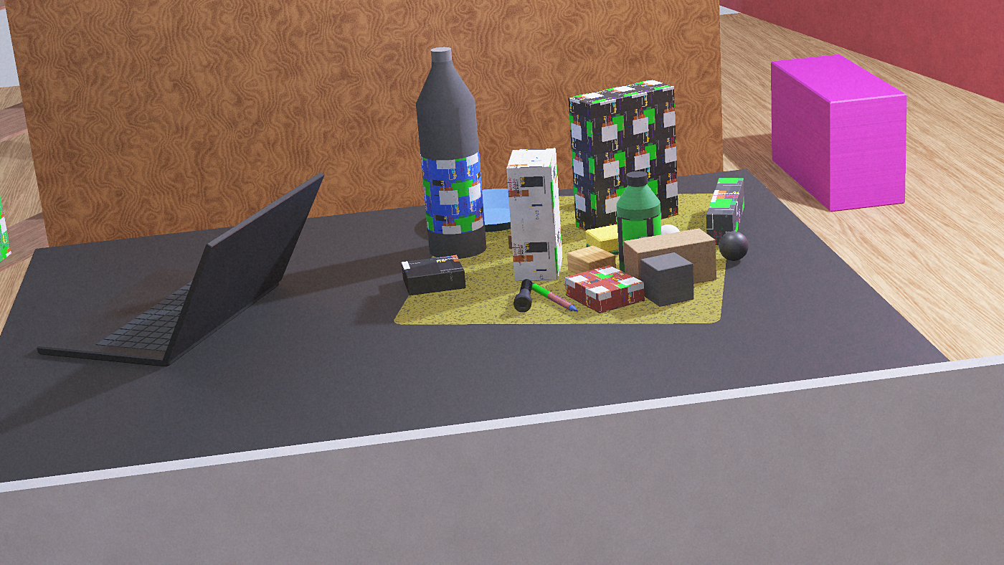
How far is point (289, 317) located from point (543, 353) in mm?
396

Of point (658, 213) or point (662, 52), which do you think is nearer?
point (658, 213)

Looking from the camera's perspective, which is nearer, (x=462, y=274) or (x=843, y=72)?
(x=462, y=274)

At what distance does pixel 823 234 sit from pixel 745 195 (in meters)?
1.659

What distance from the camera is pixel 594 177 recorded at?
7.932 ft

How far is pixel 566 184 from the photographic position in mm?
2892

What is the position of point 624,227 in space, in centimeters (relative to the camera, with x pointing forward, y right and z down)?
(226.7, 17.4, -7.8)

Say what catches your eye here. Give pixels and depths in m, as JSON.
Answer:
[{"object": "block", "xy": [589, 259], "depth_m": 2.274}, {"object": "bottle", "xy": [637, 212], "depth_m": 2.249}]

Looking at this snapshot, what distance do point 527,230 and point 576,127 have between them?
0.800ft

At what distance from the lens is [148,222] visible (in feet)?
9.199

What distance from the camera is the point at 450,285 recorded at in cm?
227.3

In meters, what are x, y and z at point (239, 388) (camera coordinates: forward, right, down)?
(2.002, -0.330, 0.134)

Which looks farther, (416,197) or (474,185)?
(416,197)

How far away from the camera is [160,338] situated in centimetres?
214.9

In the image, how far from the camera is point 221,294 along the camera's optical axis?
2130mm

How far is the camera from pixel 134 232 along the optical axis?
9.207 feet

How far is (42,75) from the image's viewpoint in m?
2.692

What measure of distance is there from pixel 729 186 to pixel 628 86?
22.2cm
